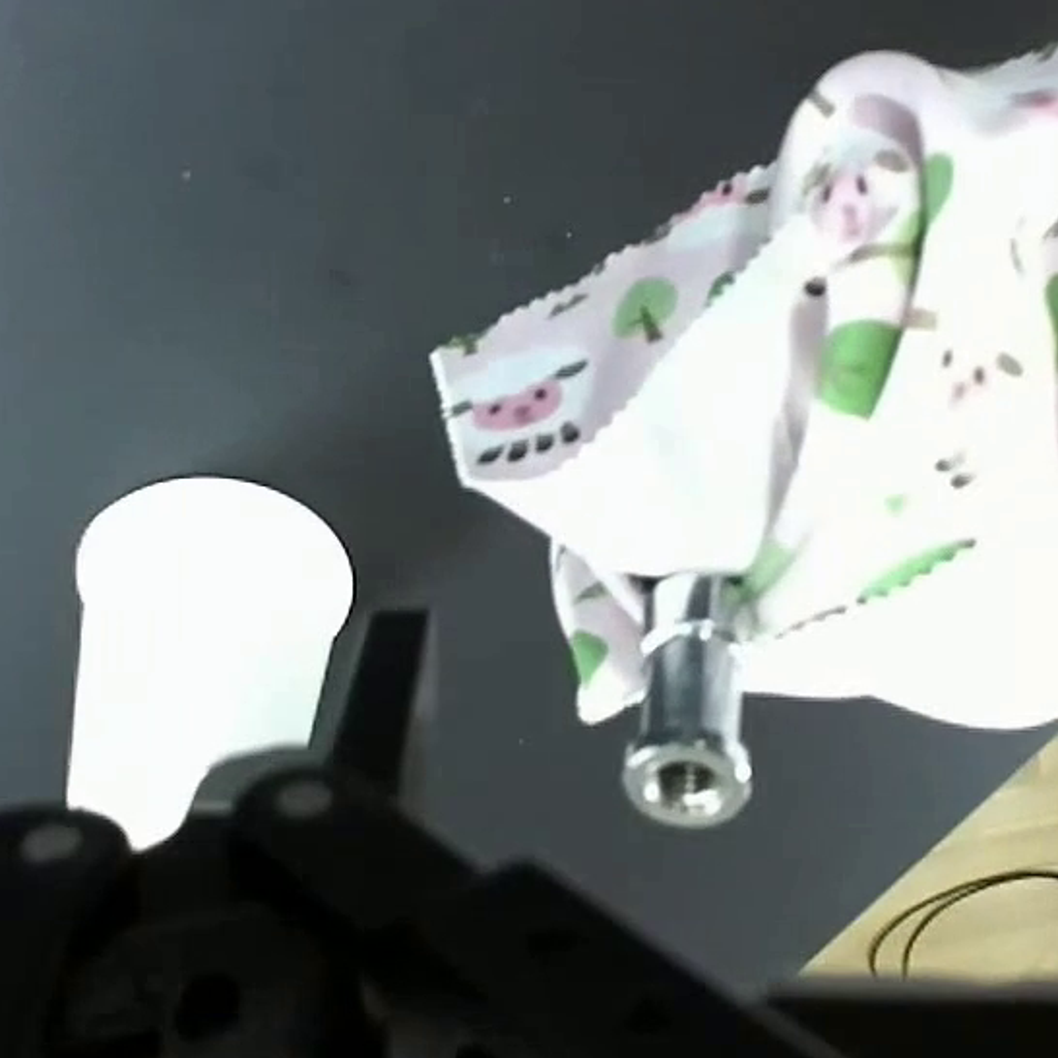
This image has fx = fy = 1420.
the white cup width (inches): 3.1
